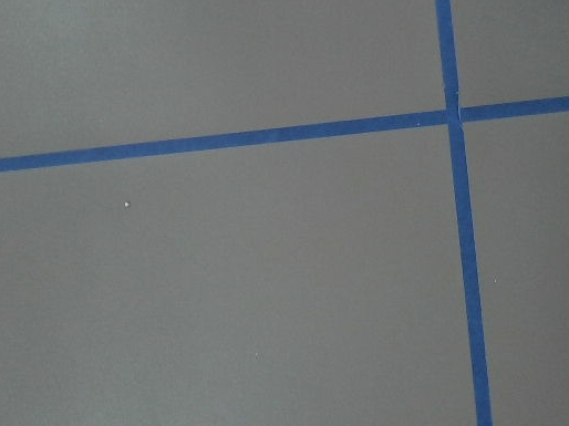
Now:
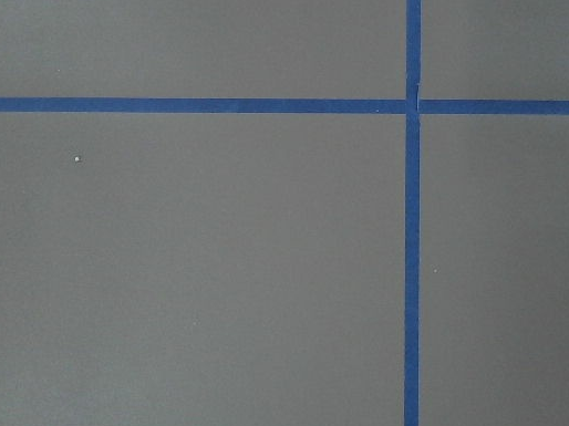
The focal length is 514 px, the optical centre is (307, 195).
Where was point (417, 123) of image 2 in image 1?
[461, 132]
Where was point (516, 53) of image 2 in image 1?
[557, 49]
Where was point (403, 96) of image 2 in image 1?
[443, 107]
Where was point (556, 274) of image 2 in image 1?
out of view
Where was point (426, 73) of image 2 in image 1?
[464, 80]
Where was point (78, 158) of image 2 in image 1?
[126, 204]
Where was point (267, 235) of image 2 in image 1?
[319, 261]
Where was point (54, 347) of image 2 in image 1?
[124, 390]
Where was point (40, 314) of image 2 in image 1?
[107, 358]
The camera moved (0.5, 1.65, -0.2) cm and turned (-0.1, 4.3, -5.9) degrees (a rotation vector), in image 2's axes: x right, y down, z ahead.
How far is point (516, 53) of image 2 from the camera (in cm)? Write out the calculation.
In image 1: (557, 49)
Lens distortion: small
Without the rotation = (557, 49) rotated by (0.1, -4.3, 5.9) degrees = (524, 77)
Disparity in y = 77 − 53 = 24 px
Pixels from centre = 77 − 195 = -118 px
Depth = (focal length × move down − pixels from centre × move ahead) / disparity = (514 × 1.65 − (-118) × (-0.2)) / 24 = (848.1 − 23.6) / 24 = 824.5 / 24 = 34.4 cm
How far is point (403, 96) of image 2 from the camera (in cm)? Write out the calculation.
In image 1: (443, 107)
Lens distortion: small
Without the rotation = (443, 107) rotated by (0.1, -4.3, 5.9) degrees = (411, 120)
Disparity in y = 120 − 96 = 24 px
Pixels from centre = 120 − 195 = -75 px
Depth = (focal length × move down − pixels from centre × move ahead) / disparity = (514 × 1.65 − (-75) × (-0.2)) / 24 = (848.1 − 15) / 24 = 833.1 / 24 = 34.7 cm
